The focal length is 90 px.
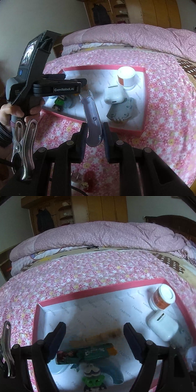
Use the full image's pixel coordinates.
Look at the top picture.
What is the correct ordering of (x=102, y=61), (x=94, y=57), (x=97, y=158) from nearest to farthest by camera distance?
1. (x=97, y=158)
2. (x=102, y=61)
3. (x=94, y=57)

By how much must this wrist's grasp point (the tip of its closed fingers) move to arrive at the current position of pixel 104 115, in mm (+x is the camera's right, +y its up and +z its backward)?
(16, 6, -62)

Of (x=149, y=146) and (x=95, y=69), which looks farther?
(x=95, y=69)

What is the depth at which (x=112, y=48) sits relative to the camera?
25.04 inches

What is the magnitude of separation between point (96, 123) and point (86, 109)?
0.082 ft

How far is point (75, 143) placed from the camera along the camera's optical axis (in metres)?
0.079

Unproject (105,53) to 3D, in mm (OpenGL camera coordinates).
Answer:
(44, 242, -468)

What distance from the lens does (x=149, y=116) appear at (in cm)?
16.4

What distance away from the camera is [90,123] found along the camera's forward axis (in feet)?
0.380

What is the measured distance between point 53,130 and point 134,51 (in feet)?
1.697

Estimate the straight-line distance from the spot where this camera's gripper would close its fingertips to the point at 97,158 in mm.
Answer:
66

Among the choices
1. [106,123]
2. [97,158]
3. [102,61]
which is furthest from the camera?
[102,61]

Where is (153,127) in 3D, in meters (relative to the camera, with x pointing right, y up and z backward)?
(0.105, -0.054, -0.146)

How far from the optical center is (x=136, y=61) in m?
0.308

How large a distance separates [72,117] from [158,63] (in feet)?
1.257

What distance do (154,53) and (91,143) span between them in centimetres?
54.7

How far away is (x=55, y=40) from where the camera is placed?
114 mm

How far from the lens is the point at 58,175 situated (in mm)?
40

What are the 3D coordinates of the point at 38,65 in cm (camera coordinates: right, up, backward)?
(-8.5, 4.8, -10.8)

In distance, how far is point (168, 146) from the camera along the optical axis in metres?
0.112

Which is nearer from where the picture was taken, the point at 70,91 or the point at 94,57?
the point at 70,91

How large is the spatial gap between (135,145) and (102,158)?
6.3 cm

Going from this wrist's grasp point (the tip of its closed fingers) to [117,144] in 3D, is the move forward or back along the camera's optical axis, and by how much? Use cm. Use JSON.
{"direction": "back", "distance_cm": 5.3}

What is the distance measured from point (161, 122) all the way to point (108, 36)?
73.7 cm

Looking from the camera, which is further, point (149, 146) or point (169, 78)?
point (169, 78)

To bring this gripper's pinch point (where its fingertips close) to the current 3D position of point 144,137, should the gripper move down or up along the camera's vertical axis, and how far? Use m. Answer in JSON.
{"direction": "down", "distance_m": 0.029}

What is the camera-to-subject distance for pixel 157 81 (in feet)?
0.654
